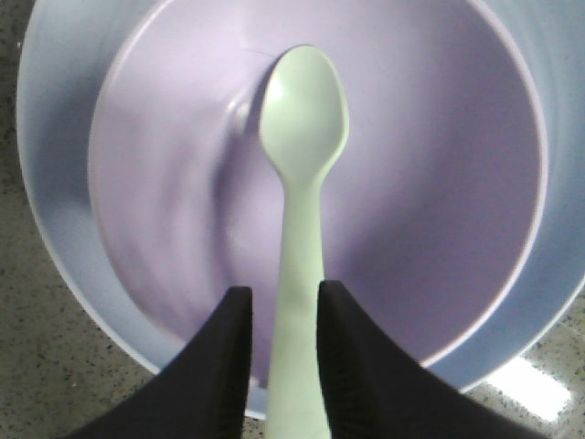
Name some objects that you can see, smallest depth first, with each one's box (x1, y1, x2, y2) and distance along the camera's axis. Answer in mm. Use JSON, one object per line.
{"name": "light blue bowl", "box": [17, 0, 585, 389], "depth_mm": 160}
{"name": "purple bowl", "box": [90, 0, 547, 385], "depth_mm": 169}

